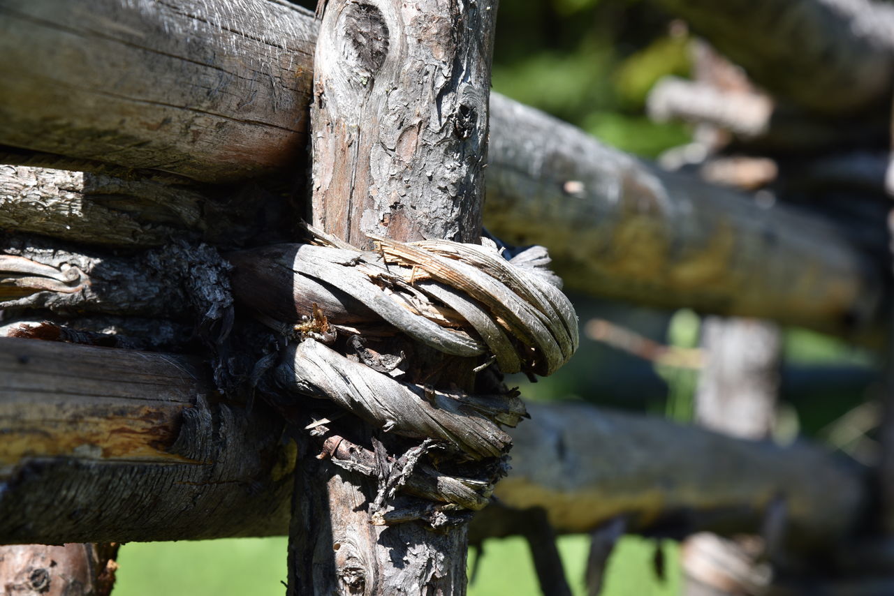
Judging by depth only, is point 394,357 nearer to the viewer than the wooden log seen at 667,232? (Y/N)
Y.

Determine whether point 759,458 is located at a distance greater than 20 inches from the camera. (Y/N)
Y.

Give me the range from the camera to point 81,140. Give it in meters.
Around 0.464 meters.

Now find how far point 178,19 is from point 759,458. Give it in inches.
Approximately 22.5 inches.

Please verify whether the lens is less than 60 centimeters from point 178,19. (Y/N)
Y.

